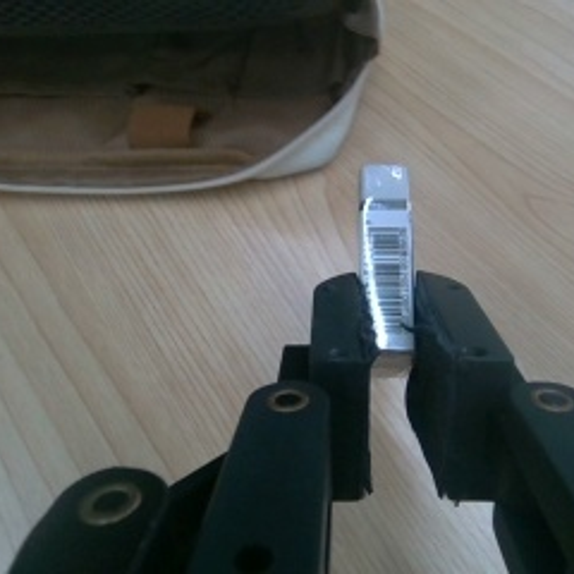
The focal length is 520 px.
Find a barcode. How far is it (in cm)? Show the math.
Position in the image: (388, 273)
Endpoints: (388, 228), (388, 331)
Span in the image = 331 - 228 = 103 px
Physical span ~ 1.9 cm
Distance = focal length * physical span / span in the image = 520 * 1.9 / 103 = 9.6 cm
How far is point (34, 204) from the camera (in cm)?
20.4
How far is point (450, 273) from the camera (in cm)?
17.7
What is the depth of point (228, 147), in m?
0.197
